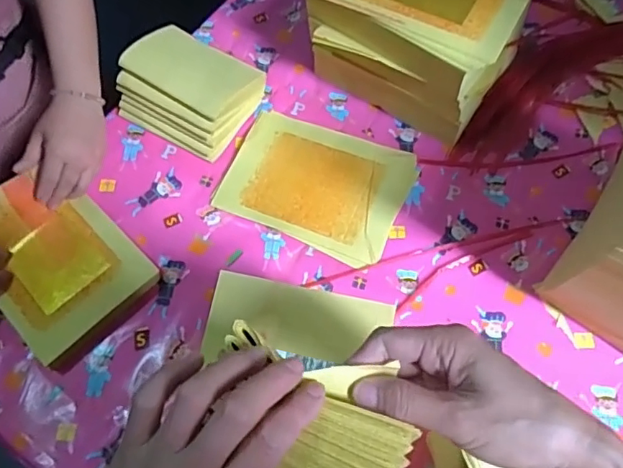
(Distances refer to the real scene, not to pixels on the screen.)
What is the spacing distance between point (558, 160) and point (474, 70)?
0.678 feet

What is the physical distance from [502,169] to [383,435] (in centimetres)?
52.7

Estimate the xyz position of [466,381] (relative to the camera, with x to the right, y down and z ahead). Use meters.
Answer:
(0.084, 0.080, 0.294)

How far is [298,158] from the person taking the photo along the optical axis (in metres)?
0.735

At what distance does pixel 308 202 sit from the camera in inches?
27.91

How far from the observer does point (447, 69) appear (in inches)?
24.81

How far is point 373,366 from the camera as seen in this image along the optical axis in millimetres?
311

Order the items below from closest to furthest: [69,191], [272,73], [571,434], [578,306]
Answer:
[571,434] → [578,306] → [69,191] → [272,73]

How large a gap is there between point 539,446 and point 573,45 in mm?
668

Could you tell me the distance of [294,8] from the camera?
2.770ft

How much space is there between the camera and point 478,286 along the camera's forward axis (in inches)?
26.05

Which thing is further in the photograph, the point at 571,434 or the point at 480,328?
the point at 480,328

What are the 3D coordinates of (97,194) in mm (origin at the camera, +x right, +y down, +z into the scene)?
(-281, -52, 714)

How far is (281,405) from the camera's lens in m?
0.273

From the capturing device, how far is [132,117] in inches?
29.92

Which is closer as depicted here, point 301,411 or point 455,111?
point 301,411

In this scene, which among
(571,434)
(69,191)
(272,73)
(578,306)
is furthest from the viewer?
(272,73)

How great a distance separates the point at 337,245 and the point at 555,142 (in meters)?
0.334

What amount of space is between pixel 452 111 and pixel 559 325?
0.285m

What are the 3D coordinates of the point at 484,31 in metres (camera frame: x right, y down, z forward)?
(0.196, -0.230, 0.617)

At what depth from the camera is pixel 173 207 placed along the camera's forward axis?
71.6 centimetres

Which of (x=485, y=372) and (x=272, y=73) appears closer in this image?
(x=485, y=372)

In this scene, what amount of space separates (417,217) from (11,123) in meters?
0.540
